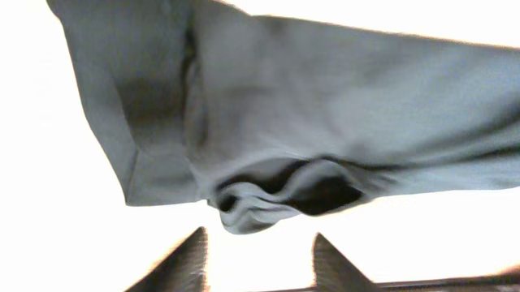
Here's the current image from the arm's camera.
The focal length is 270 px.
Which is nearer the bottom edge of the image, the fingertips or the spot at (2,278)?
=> The spot at (2,278)
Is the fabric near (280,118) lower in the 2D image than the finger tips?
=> No
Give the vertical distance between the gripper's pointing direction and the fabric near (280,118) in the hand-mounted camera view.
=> Up 0.4 centimetres
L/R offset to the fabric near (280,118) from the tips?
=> Right 1.5 centimetres
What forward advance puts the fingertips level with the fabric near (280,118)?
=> 11.9 centimetres
